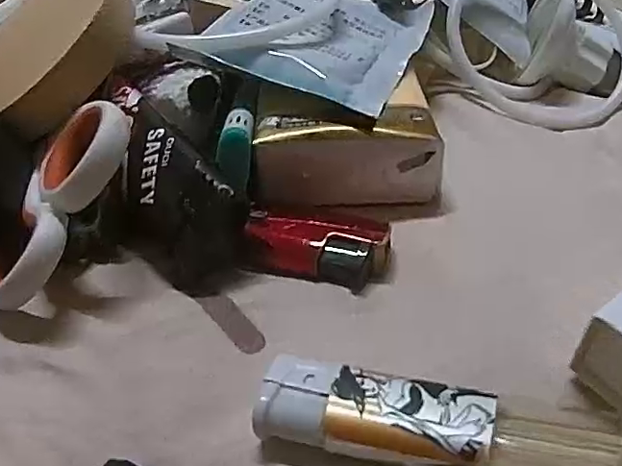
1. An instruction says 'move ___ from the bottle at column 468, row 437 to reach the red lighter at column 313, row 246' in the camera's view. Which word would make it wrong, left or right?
right
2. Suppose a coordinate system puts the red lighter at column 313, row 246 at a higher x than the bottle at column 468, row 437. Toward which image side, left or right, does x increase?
left
